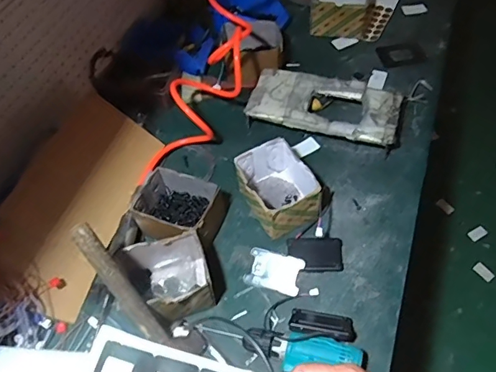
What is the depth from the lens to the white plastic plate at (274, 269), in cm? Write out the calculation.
Opposite edges: (243, 276), (299, 291)
Actual span parallel to the image plane ≈ 10.1 cm
Span in pixels = √((299 − 243)² + (291 − 276)²) = 58 px
Focal length ≈ 460 px
Depth = focal length × actual span ÷ span in pixels = 460 × 10.1 ÷ 58 = 80.1 cm
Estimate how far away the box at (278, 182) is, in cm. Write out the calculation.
Opposite edges: (259, 145), (301, 226)
Actual span parallel to the image plane ≈ 17.1 cm
Span in pixels = √((301 − 259)² + (226 − 145)²) = 91 px
Depth = focal length × actual span ÷ span in pixels = 460 × 17.1 ÷ 91 = 86.4 cm
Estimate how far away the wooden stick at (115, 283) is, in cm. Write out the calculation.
Opposite edges: (74, 226), (162, 343)
Actual span parallel to the image plane ≈ 20.9 cm
Span in pixels = √((162 − 74)² + (343 − 226)²) = 146 px
Depth = focal length × actual span ÷ span in pixels = 460 × 20.9 ÷ 146 = 65.8 cm
